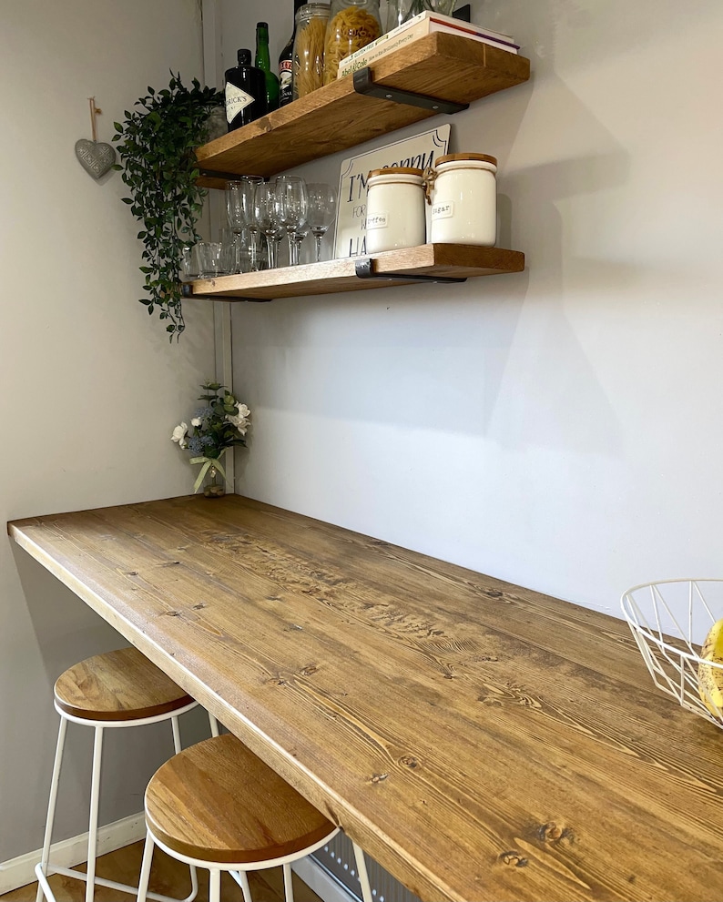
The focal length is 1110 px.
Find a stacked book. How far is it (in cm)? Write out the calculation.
Position in the image: (422, 31)
Edge pixels: (341, 60), (507, 35)
Size in the image = sqrt((507 - 341)^2 + (60 - 35)^2) = 168 px
True size: about 28.1 cm
Depth = focal length * true size / size in the image = 1110 * 28.1 / 168 = 185.7 cm
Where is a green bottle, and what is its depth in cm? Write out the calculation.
Position in the image: (266, 65)
Edge pixels: (259, 22), (273, 108)
Size in the image = sqrt((273 - 259)^2 + (108 - 22)^2) = 87 px
True size: about 19.2 cm
Depth = focal length * true size / size in the image = 1110 * 19.2 / 87 = 245.0 cm
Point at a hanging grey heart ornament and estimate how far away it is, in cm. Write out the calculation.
Position in the image: (95, 149)
Edge pixels: (90, 97), (97, 177)
Size in the image = sqrt((97 - 90)^2 + (177 - 97)^2) = 80 px
True size: about 18.2 cm
Depth = focal length * true size / size in the image = 1110 * 18.2 / 80 = 252.5 cm
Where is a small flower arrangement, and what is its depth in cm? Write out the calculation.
Position in the image: (213, 433)
Edge pixels: (204, 493), (224, 385)
Size in the image = sqrt((224 - 204)^2 + (493 - 385)^2) = 110 px
True size: about 26.7 cm
Depth = focal length * true size / size in the image = 1110 * 26.7 / 110 = 269.4 cm
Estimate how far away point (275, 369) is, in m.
2.606
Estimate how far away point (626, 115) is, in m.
1.808
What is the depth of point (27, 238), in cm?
246.4
